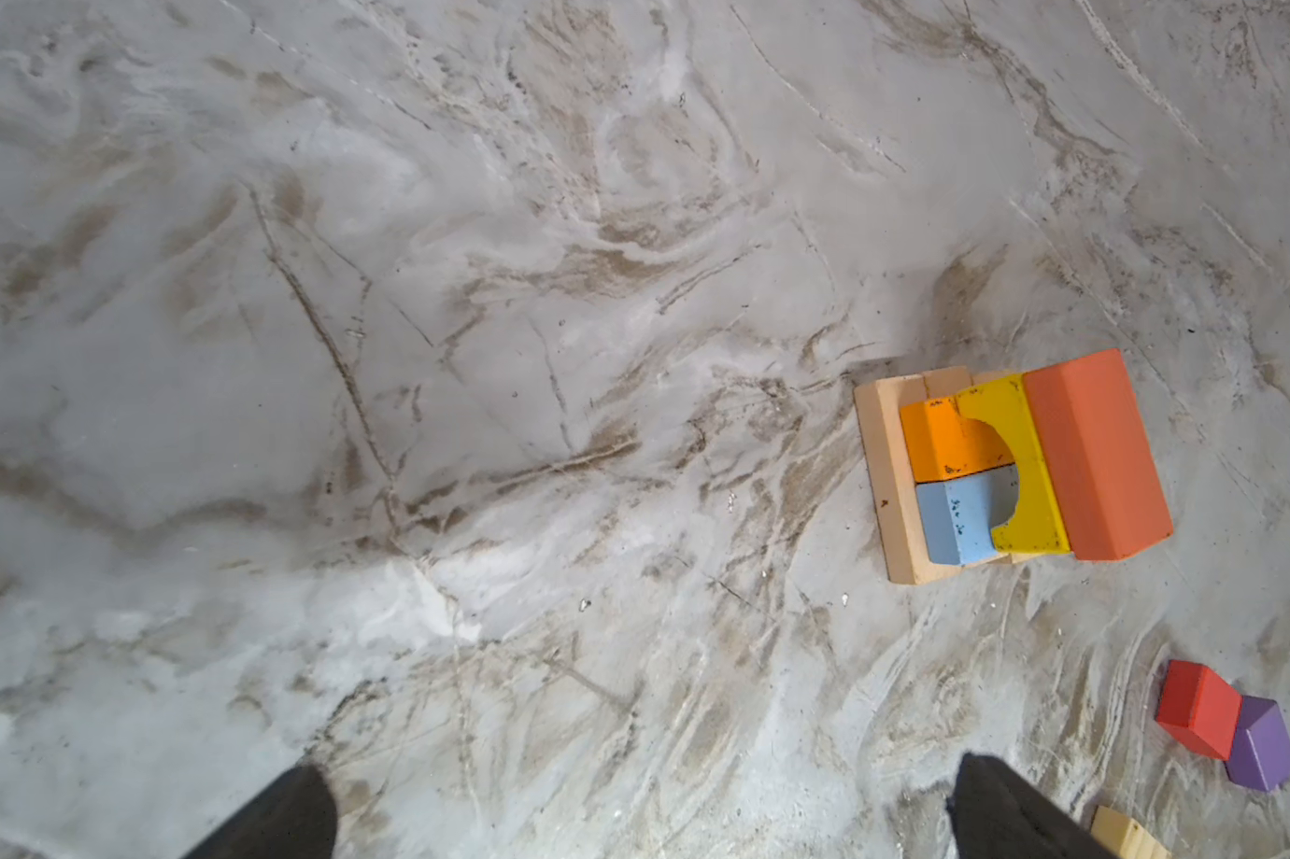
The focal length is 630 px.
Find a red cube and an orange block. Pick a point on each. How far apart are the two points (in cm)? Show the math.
Red cube: pixel (1196, 712), depth ≈ 28.6 cm
Orange block: pixel (1084, 401), depth ≈ 19.9 cm
Offset across the image ≈ 16.7 cm
Depth offset = 28.6 - 19.9 = 8.7 cm
Total distance = sqrt(offset across the image^2 + depth offset^2) = sqrt(16.7^2 + 8.7^2) = 18.8 cm
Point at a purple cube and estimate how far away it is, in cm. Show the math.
Position in the image: (1258, 767)
Edges: (1255, 788), (1276, 704)
Apparent size = sqrt((1276 - 1255)^2 + (788 - 704)^2) = 87 px
Real size ≈ 3.9 cm
Depth = focal length * real size / apparent size = 630 * 3.9 / 87 = 28.2 cm
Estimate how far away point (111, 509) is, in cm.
16.8
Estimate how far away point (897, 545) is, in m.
0.25
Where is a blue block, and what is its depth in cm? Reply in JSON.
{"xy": [971, 502], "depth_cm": 23.2}
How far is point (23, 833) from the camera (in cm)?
15.3
